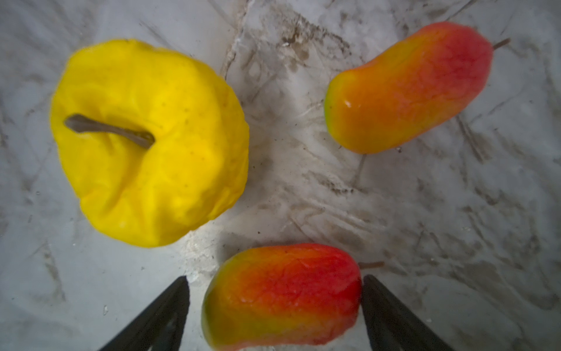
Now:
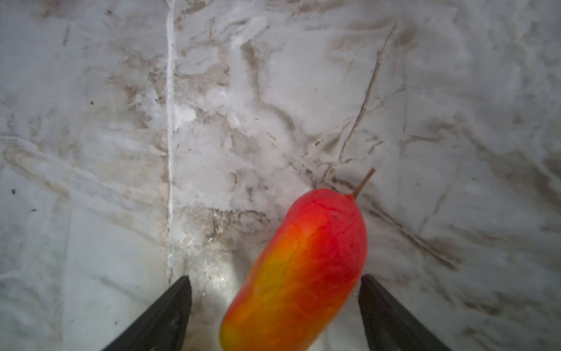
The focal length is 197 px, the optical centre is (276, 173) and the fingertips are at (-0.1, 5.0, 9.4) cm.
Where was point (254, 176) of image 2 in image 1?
[353, 5]
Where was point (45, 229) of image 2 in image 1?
out of view
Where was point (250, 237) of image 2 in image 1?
[327, 60]
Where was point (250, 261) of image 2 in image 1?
[319, 81]
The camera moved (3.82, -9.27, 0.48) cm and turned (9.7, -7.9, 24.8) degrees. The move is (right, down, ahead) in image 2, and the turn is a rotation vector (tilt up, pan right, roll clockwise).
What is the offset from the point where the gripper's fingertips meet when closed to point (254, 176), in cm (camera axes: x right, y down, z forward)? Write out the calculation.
Match in image 1: (353, 5)
Lens distortion: small
Without the rotation = (353, 5) rotated by (-9.7, 7.9, -24.8) degrees = (307, 31)
Parallax in y = 31 − 176 = -145 px
Pixels from centre = 31 − 173 = -142 px
Depth = (focal length × move down − pixels from centre × move ahead) / parallax = (197 × (-9.27) − (-142) × 0.48) / (-145) = (-1826.19 − (-68.16)) / (-145) = -1758.03 / (-145) = 12.1 cm
Right of the camera = (x − centre x) × depth / focal length = (254 − 276) × 12.1 / 197 = -1.4 cm
Down from the camera = (y − centre y) × depth / focal length = (176 − 173) × 12.1 / 197 = 0.2 cm
From the fingertips = (right, down, depth) − fingertips = (-1.4, 0.2, 12.1) − (-0.1, 5.0, 9.4) = (-1.3, -4.8, 2.7) cm
Between the fingers? no
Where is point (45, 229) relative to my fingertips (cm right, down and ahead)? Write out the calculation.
Match in image 1: out of view, so can't triangulate
Estimated depth ≈ 14.5 cm
Right of the camera ≈ -17.1 cm
Down from the camera ≈ 3.9 cm
From the fingertips = (right, down, depth) − fingertips = (-17.1, 3.9, 14.5) − (-0.1, 5.0, 9.4) = (-17.0, -1.1, 5.1) cm
Between the fingers? no
